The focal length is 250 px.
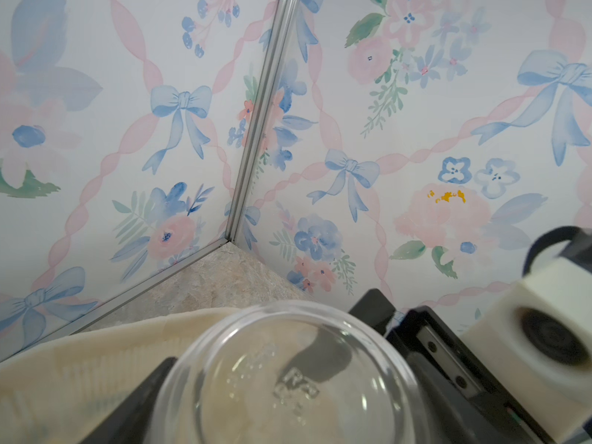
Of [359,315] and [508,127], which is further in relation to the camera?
[508,127]

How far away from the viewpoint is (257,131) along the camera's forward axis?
26.94 inches

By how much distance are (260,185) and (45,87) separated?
0.507m

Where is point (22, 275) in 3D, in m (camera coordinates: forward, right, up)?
(0.366, -0.414, -0.075)

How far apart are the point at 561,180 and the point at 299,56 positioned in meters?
0.589

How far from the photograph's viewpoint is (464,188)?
53.9 centimetres

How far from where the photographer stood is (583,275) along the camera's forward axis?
78 millimetres

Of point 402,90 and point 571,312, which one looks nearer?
point 571,312

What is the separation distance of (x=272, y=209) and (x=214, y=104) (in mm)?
325

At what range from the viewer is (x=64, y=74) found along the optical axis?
31.3 cm

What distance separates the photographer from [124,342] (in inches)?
7.56

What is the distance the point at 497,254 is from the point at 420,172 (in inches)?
9.19

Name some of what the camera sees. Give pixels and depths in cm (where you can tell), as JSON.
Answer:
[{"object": "clear glass jar", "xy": [287, 379]}, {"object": "cream ribbed bin", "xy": [57, 365], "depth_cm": 16.6}]

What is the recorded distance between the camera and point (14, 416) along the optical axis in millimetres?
157

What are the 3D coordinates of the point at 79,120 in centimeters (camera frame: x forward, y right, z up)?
(34.7, -30.5, 13.4)

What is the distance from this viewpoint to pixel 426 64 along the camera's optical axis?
0.510 meters

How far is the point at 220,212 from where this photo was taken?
0.764 m

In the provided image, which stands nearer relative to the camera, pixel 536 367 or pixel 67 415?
pixel 536 367
